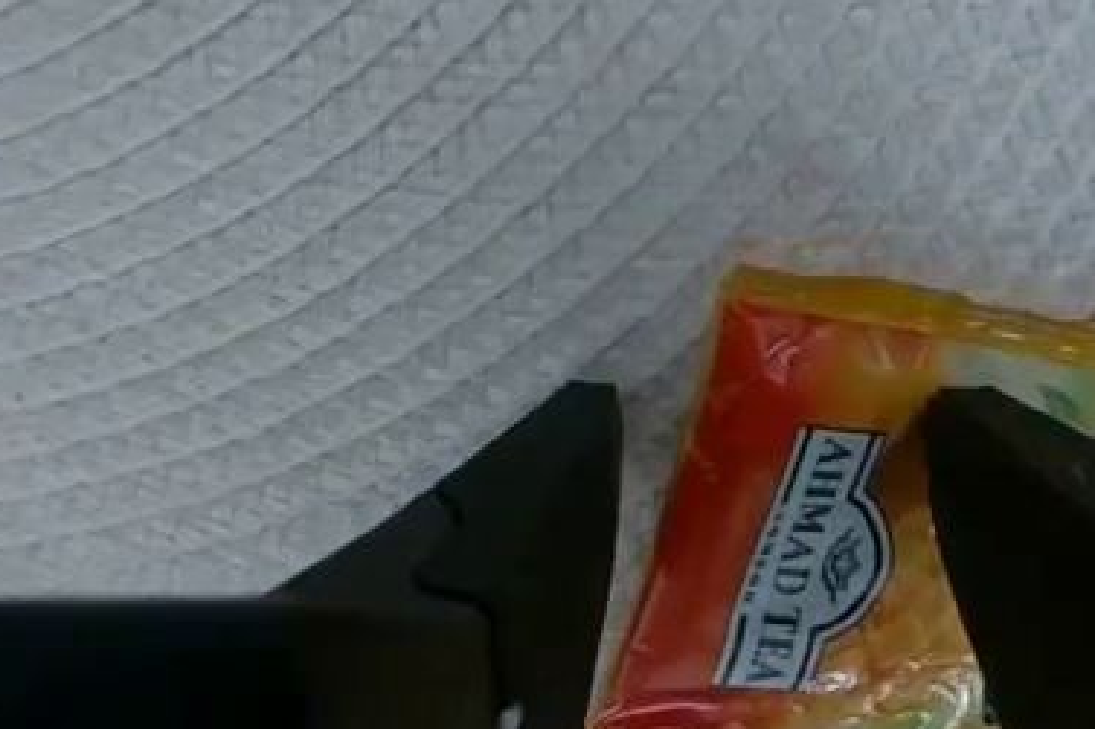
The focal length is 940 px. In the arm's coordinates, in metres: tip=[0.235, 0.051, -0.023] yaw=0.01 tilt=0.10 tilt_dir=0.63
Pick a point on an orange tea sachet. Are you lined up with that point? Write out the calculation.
Orange tea sachet: pixel (800, 547)
Where the gripper would land: (772, 402)
Gap right in the picture ≈ 0.001 m
Gap up in the picture ≈ -0.011 m
Picture right, in the arm's axes = (cos(yaw), sin(yaw)) = (cos(0.01), sin(0.01)) = (1.000, 0.010)
Picture up, in the arm's axes = (-sin(yaw), cos(yaw)) = (-0.010, 1.000)
Move = gap right × picture right + gap up × picture up = 0.001 × (1.000, 0.010) + (-0.011) × (-0.010, 1.000) = (0.001, -0.011) m
New position = tip + move = (0.235, 0.051) + (0.001, -0.011) = (0.236, 0.040) m
Distance to move = √(0.001² + (-0.011)²) = 0.011 m
Lined up (within 0.02 m)? 0.011 < 0.02, so yes
